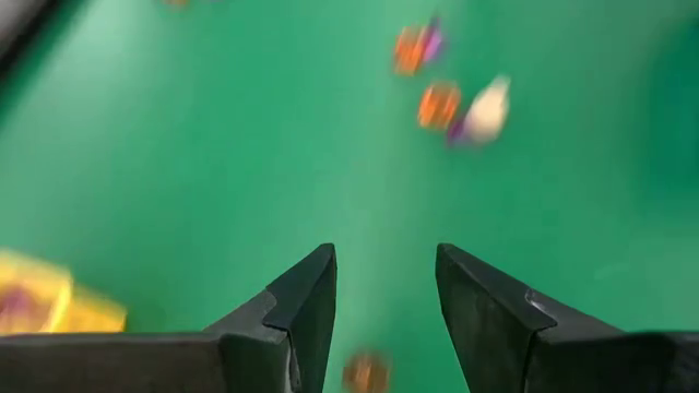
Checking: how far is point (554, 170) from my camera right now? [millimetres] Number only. 195
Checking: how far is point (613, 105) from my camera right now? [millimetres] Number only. 208
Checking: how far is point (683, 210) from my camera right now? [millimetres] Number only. 179
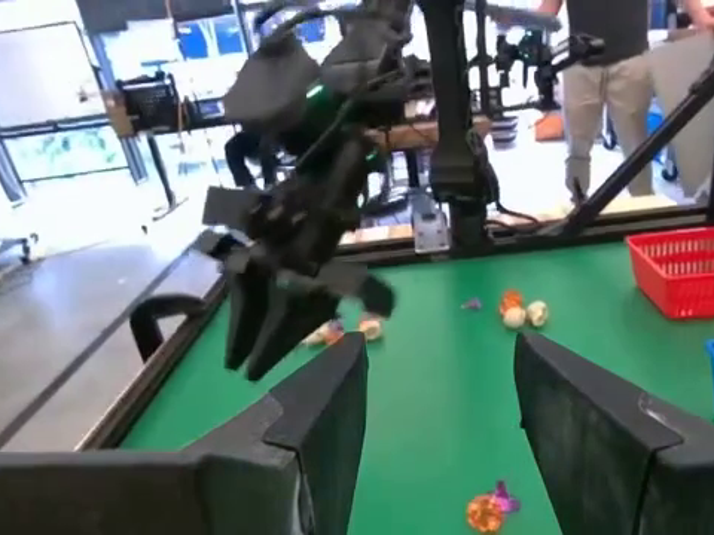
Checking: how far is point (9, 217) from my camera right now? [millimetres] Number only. 3934
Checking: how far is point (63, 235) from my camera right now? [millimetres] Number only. 3836
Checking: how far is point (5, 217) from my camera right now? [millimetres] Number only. 3900
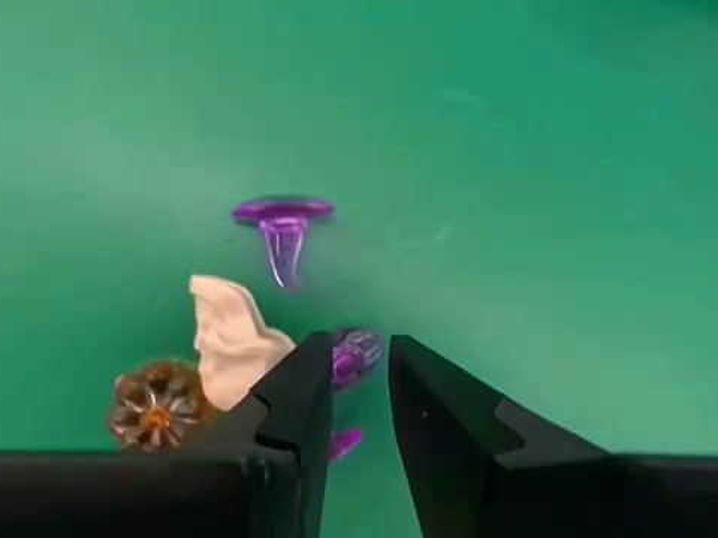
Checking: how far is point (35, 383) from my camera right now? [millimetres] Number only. 109
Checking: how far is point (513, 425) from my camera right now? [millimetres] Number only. 66
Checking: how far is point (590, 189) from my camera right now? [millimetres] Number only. 136
